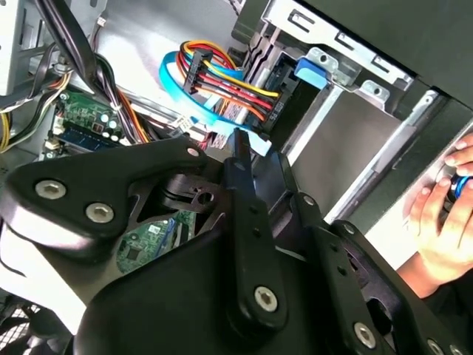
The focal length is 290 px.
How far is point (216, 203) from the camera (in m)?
0.107
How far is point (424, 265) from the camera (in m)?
0.438
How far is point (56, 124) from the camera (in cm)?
29.5
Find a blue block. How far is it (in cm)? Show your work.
Position in the image: (307, 72)
Endpoints: (297, 65), (327, 83)
Span in pixels = √((327 - 297)² + (83 - 65)²) = 35 px
Actual span ≈ 1.8 cm
Depth = focal length × actual span / span in pixels = 290 × 1.8 / 35 = 14.9 cm
